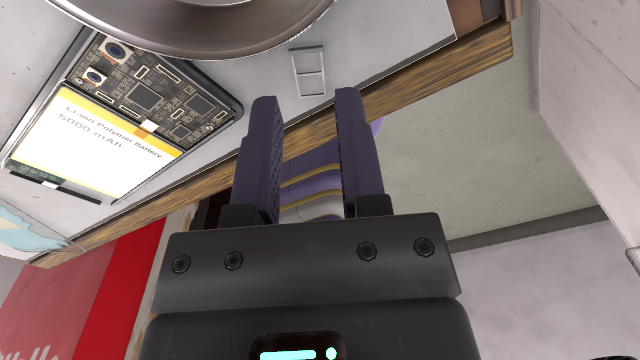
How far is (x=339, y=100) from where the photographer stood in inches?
4.47

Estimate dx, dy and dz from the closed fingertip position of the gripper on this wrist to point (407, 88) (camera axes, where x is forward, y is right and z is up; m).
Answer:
(0.024, 0.051, 0.016)

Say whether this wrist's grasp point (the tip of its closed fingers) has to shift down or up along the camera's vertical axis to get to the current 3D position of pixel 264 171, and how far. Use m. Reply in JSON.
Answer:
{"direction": "down", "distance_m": 0.029}

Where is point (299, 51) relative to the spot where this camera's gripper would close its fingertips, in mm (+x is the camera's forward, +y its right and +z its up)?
(5, -4, 26)

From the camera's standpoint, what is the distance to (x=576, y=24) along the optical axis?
0.614 meters

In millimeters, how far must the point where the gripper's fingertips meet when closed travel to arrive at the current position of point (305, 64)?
27

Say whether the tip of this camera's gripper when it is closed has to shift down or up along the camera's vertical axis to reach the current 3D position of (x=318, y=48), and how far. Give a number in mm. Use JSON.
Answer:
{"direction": "up", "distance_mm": 27}

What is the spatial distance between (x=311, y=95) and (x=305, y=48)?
0.027 metres

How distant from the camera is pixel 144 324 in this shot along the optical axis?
59.1 cm

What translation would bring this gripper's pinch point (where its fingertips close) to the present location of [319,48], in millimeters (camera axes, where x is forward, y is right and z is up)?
(4, 5, 27)

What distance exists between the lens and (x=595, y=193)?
852 millimetres

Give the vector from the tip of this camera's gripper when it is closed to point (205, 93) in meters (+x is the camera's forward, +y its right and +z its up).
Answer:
(0.019, -0.052, 0.012)

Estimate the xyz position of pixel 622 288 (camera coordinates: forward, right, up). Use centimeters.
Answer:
(154.1, 161.4, -57.9)

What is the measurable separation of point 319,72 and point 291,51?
0.058 feet

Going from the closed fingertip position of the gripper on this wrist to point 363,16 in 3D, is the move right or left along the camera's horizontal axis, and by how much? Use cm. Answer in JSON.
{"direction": "right", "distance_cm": 2.4}

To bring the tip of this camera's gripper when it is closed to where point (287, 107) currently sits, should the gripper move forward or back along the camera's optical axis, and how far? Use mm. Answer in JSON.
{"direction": "forward", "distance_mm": 34}

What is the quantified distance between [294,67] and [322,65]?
0.014 metres

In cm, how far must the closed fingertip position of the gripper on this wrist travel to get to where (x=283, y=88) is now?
3.2

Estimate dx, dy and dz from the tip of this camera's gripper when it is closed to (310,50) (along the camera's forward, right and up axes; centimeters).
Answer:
(0.5, 0.1, 2.7)

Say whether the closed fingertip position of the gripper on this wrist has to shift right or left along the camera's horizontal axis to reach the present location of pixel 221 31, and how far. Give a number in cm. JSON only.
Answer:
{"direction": "left", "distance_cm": 3.0}
